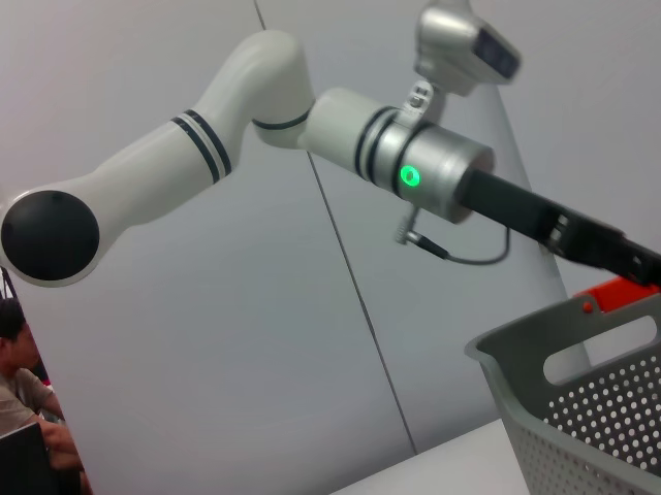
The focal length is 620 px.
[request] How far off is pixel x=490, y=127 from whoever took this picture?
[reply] Approximately 83.4 cm.
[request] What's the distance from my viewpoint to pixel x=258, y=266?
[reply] Approximately 80.5 cm.
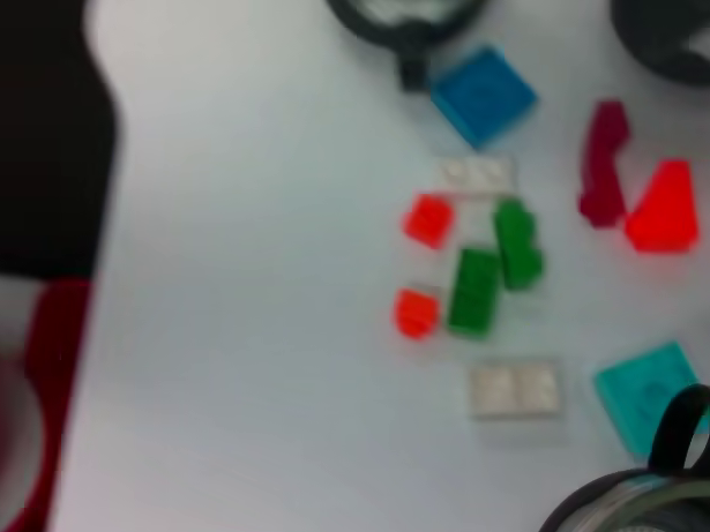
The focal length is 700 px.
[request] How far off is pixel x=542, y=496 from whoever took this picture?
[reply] Approximately 23.9 cm.
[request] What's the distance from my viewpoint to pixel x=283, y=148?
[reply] Approximately 28.1 cm.
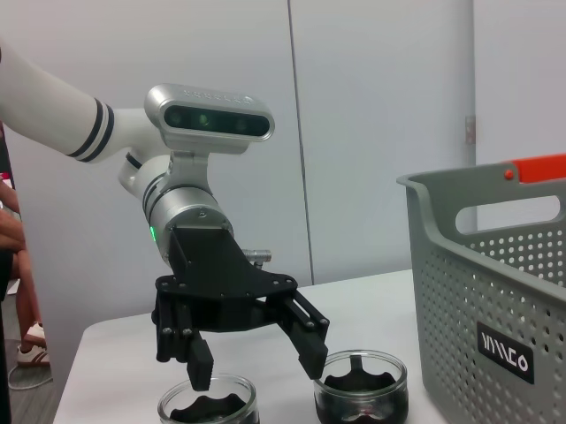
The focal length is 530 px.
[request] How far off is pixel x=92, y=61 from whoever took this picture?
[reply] Approximately 75.4 cm.
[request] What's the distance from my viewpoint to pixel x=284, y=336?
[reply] Approximately 62.4 cm.
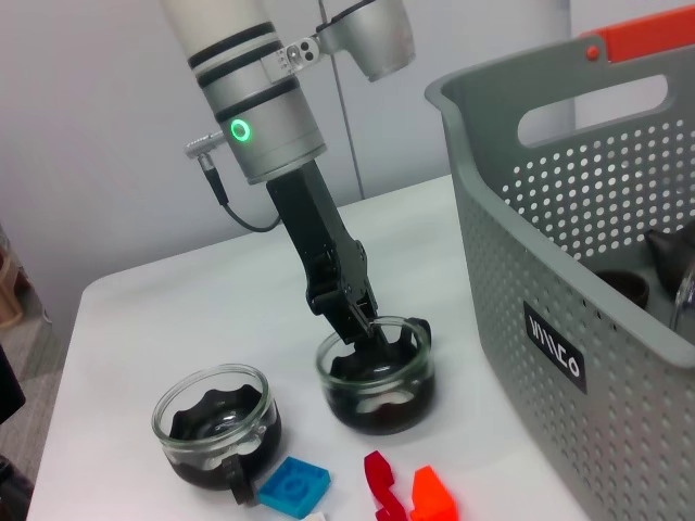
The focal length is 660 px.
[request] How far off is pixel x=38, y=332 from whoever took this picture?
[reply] Approximately 196.9 cm.
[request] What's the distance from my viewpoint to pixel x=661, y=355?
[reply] Approximately 21.3 cm.
